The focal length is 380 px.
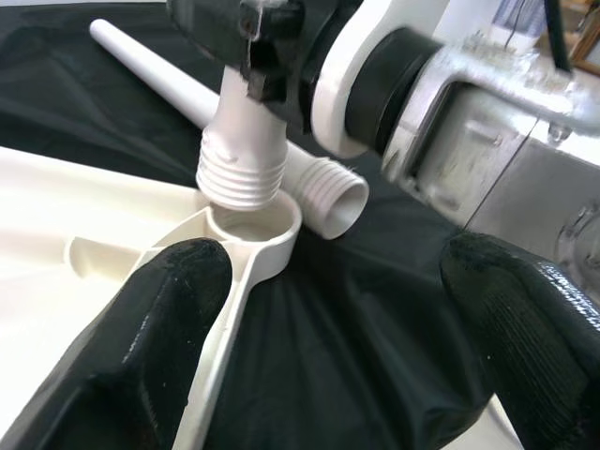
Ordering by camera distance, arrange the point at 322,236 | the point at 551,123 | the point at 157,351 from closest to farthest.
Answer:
the point at 157,351 → the point at 551,123 → the point at 322,236

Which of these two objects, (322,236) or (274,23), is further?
(322,236)

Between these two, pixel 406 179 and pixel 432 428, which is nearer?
pixel 406 179

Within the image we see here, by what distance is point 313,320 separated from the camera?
0.211 m

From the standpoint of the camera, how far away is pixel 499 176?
10.7 centimetres

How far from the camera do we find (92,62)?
1.249ft

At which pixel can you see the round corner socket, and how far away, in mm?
[255,225], 243 mm

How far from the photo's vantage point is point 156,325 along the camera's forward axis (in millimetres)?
62

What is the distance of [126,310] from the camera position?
0.063m

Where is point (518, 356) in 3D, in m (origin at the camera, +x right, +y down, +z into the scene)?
(0.038, 0.024, 0.068)

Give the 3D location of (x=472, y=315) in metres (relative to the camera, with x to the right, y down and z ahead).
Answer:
(0.037, 0.020, 0.083)

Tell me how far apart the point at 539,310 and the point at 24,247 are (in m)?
0.227

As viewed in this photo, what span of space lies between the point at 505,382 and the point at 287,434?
12.6 cm

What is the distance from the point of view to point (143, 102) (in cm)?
34.1

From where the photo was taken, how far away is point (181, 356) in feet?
0.236

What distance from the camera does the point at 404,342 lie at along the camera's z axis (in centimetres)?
21.0

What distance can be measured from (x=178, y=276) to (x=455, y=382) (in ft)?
0.609

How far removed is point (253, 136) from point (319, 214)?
0.071 metres
